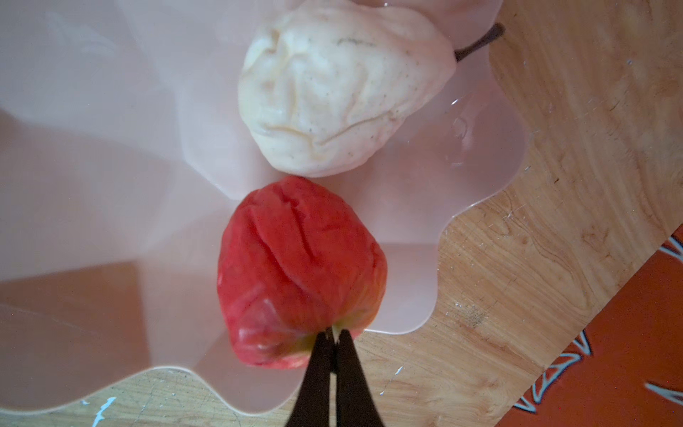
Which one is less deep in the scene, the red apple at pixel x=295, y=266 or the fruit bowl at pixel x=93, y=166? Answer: red apple
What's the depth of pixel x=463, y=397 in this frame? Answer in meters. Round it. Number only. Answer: 0.34
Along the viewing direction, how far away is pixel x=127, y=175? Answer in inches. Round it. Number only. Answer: 5
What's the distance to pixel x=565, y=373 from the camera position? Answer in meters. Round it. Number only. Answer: 0.42
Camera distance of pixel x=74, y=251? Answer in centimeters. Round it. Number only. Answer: 11
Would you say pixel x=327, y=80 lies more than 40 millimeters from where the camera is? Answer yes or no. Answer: Yes
